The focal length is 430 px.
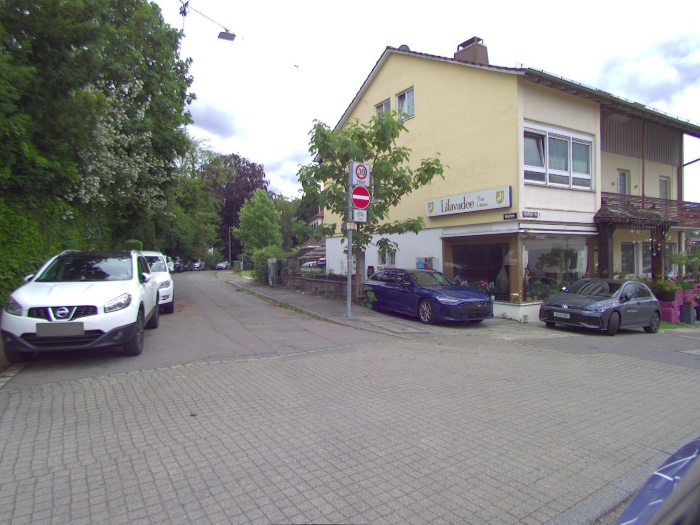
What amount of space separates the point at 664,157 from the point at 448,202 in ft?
42.7

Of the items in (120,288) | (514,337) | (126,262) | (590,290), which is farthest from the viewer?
(590,290)

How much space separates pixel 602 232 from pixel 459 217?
502 centimetres

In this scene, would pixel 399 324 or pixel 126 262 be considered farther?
pixel 399 324

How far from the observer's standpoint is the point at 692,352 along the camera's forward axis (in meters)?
9.19

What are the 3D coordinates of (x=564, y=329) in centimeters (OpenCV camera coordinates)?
(562, 169, 1189)

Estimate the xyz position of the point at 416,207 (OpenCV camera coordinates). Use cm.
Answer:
(252, -203, 1685)

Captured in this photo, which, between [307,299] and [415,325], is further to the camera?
[307,299]

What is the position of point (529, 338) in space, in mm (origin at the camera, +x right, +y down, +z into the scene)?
(3875, 1590, 9769)

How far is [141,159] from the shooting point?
528 inches

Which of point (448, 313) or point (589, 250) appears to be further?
point (589, 250)

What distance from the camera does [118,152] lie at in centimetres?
1226

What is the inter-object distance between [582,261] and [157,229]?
3164 cm

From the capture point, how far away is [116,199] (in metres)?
11.8

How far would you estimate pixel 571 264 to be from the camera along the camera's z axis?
57.6 ft

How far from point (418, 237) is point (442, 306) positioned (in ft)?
19.3

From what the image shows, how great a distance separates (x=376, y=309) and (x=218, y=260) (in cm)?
6163

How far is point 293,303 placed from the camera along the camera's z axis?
1392cm

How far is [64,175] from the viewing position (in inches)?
369

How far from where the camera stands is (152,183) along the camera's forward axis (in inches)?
561

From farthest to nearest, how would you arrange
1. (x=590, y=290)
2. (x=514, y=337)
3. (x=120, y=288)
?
1. (x=590, y=290)
2. (x=514, y=337)
3. (x=120, y=288)

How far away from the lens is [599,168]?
51.0 feet

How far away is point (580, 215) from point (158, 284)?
13.2 meters
